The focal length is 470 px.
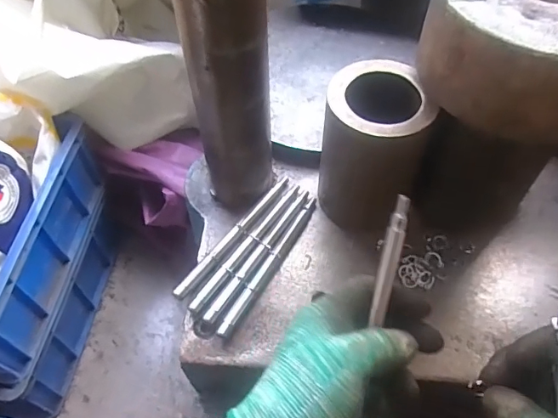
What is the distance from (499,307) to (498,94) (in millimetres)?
196

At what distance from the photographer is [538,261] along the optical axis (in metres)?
0.44

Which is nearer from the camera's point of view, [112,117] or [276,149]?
[276,149]

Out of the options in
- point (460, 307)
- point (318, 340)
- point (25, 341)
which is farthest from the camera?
point (25, 341)

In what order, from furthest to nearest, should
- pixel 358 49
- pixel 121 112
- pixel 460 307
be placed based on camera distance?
pixel 121 112 > pixel 358 49 > pixel 460 307

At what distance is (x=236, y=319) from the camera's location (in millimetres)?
399

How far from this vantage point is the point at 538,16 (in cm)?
29.3

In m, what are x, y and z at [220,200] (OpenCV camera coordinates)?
(-0.059, -0.009, 0.477)

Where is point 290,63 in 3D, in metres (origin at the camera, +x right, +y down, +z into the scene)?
(0.014, -0.178, 0.576)

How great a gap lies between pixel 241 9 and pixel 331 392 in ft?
0.80

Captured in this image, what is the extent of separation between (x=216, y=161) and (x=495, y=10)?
258 mm

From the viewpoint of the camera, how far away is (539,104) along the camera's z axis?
0.978ft

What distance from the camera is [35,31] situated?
2.279 ft

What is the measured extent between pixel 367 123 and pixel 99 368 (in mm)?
685

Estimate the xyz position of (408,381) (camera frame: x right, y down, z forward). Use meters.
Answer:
(0.083, 0.111, 0.303)

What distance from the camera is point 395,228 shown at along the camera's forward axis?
315 mm

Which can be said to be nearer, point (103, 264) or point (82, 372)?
point (82, 372)

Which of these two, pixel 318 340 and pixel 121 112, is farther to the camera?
pixel 121 112

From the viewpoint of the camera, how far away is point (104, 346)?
33.18 inches

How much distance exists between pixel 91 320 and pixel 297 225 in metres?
0.58

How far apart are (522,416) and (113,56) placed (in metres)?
0.72

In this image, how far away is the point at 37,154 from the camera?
730 millimetres

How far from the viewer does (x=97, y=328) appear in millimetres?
859
